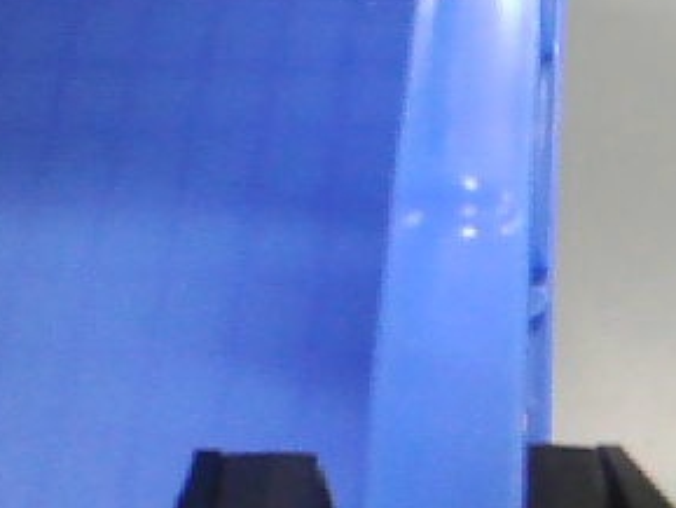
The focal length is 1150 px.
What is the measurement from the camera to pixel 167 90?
0.330 m

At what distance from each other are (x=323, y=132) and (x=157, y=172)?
4.7cm

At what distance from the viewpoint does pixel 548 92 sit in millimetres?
194

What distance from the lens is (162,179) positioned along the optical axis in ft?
1.042

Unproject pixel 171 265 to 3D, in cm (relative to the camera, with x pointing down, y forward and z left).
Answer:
(0.3, 30.5, 4.3)

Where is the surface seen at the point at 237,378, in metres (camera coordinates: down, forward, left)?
(0.031, 0.289, 0.025)

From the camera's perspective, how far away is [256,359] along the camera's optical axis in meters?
0.290

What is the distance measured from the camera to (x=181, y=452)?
0.283 m

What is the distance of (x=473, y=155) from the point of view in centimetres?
13.9

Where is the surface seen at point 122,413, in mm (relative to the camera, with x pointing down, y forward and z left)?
(39, 290, 53)

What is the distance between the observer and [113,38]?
0.341 meters

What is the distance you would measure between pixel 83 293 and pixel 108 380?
0.085 feet

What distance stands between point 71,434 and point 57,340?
26 mm

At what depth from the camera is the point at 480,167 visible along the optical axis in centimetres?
13.9

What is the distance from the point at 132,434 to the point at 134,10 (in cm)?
13.0

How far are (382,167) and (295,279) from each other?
39 mm

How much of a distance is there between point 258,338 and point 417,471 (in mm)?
186

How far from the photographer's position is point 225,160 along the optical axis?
1.044 ft
